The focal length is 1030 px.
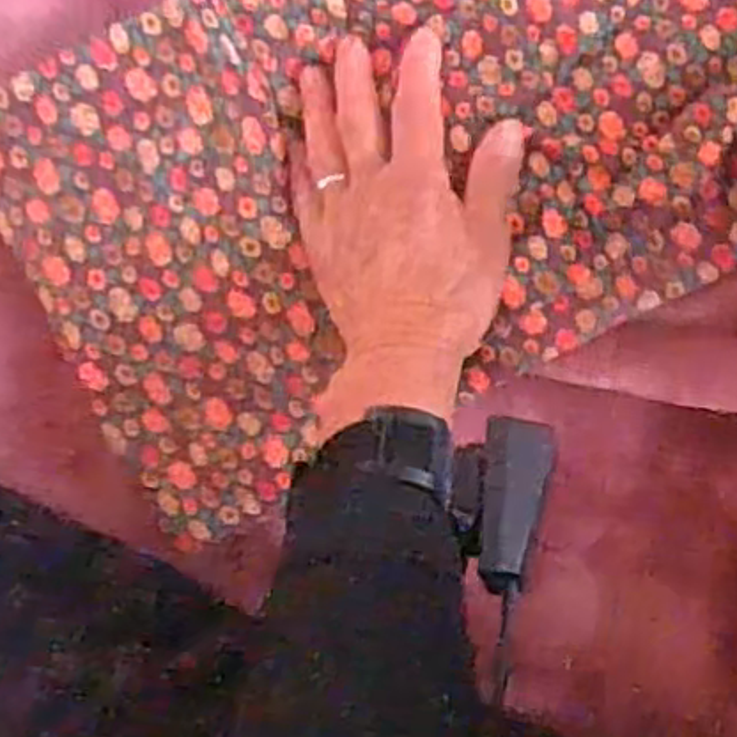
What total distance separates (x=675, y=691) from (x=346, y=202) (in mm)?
295

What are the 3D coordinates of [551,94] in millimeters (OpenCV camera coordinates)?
(89, -131, 483)

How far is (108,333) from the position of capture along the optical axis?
53.4 cm

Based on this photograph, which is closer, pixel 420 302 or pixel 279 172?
pixel 420 302

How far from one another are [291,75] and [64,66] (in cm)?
10.3

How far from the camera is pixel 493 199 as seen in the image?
462 mm

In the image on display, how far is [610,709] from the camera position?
0.51m

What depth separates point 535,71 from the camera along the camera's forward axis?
1.587 ft

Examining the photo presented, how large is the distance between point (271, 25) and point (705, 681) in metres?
0.39

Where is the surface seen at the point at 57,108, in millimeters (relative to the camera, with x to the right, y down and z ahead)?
(-143, -124, 531)

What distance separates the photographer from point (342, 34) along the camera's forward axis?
0.51 metres

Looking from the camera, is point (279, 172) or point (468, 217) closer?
point (468, 217)

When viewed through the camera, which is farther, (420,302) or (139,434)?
(139,434)

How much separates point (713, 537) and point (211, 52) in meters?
0.34

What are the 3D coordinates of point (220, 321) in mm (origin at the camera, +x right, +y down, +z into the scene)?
(-67, -23, 524)

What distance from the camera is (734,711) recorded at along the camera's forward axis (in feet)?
1.64

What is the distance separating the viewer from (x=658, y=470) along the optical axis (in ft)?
1.64

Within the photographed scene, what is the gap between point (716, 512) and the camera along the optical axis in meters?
0.50

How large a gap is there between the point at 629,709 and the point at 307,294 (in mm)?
266

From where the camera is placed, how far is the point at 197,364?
531 mm

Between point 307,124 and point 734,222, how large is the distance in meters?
0.21
